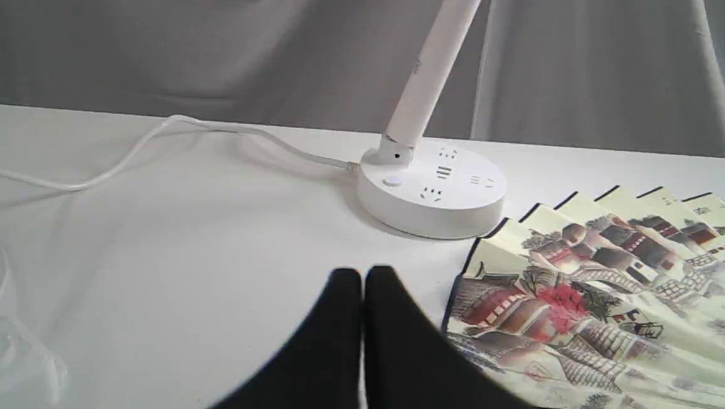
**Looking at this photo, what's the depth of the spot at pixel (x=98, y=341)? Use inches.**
Roughly 14.4 in

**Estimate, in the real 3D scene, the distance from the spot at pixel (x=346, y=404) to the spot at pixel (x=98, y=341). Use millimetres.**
Roughly 345 mm

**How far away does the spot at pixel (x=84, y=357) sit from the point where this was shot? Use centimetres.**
Roughly 35.3 cm

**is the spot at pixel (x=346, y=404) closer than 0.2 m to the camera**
Yes

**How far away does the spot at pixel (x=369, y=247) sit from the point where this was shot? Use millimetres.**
Roughly 490 mm

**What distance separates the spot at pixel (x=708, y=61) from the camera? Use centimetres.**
Roughly 131.6 cm

